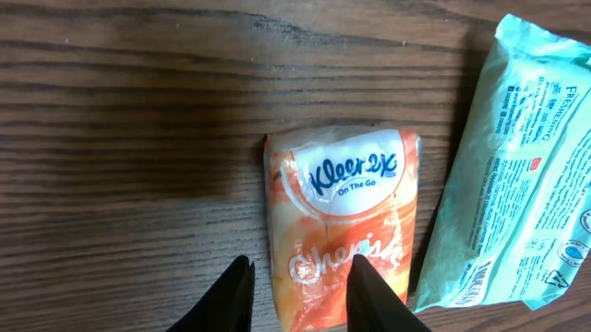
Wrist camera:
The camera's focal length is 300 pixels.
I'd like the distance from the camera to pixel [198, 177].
11.2 centimeters.

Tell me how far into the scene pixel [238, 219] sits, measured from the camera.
12.0 centimeters.

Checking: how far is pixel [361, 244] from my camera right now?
10.3 centimeters.

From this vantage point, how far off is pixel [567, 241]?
13.6 centimeters.

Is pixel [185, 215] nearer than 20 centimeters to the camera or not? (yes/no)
Yes.

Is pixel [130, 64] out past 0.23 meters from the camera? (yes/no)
No.

